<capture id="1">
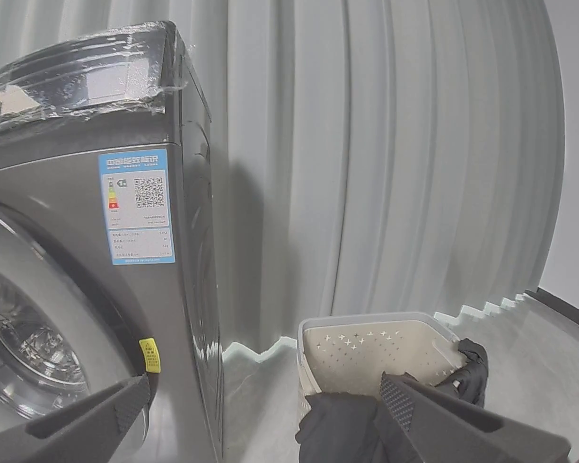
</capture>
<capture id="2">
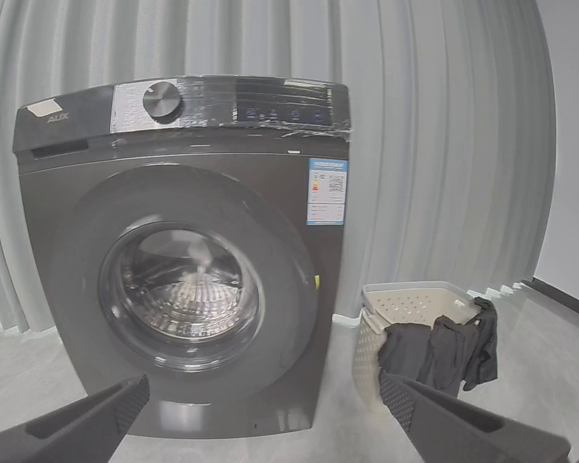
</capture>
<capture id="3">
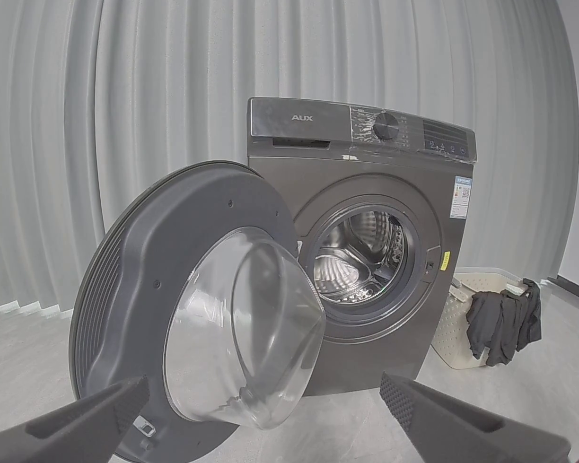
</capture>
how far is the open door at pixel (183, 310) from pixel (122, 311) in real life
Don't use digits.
Six centimetres
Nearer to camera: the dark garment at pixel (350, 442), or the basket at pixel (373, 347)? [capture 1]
The dark garment
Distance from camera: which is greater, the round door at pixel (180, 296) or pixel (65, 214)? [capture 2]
The round door at pixel (180, 296)
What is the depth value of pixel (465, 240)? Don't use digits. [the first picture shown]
One hundred ten centimetres
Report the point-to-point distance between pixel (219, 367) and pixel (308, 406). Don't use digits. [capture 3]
Sixty-three centimetres
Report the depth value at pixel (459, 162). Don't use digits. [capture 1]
Ninety-three centimetres
